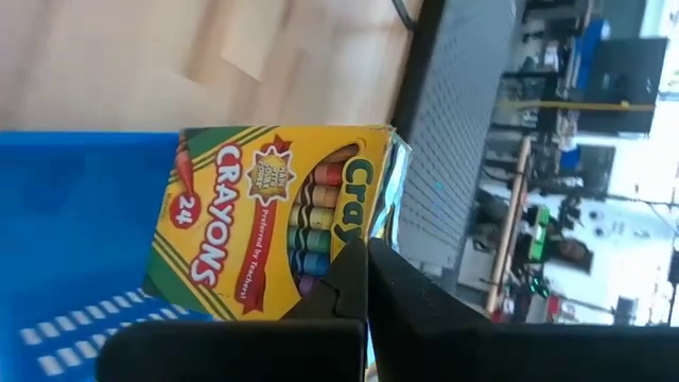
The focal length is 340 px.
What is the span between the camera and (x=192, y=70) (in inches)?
8.99

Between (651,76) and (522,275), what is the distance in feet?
5.117

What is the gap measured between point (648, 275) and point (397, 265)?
3.350 m

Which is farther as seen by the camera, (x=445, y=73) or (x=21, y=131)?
(x=445, y=73)

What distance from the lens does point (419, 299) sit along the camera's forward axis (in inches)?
2.63

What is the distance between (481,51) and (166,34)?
0.830 feet

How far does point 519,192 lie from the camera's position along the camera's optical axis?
8.167 feet

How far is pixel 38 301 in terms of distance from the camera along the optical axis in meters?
0.179

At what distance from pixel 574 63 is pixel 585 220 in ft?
3.980

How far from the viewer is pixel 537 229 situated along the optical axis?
2.339m

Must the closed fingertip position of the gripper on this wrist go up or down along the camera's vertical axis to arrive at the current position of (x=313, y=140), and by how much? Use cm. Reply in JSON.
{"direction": "up", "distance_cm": 3.7}

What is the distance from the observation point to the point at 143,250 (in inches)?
8.69

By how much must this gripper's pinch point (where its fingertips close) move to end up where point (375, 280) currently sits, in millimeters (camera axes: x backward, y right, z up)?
(26, -2, -3)

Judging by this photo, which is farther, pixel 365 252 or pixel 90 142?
pixel 90 142

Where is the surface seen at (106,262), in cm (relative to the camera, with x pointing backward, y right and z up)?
(-20.3, -13.8, -4.2)

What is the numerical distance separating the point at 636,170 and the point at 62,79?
336.9cm

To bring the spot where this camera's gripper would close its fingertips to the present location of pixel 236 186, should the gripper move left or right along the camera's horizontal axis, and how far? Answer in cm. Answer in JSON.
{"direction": "left", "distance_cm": 4.9}

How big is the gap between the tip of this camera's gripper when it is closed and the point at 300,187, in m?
0.032

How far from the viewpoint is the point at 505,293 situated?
2.396m

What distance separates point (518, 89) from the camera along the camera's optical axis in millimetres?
2946

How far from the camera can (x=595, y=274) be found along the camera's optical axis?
8.624 feet

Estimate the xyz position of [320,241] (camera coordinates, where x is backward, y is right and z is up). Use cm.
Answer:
(-11.1, -0.5, -1.6)

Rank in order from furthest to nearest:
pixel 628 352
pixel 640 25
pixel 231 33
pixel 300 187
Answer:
pixel 640 25, pixel 231 33, pixel 300 187, pixel 628 352

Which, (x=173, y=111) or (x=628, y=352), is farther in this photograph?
(x=173, y=111)

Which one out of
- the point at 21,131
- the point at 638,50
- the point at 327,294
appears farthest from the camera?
the point at 638,50

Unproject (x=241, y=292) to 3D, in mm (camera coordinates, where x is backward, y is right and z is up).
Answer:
(-120, -34, -35)

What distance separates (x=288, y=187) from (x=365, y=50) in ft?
1.083
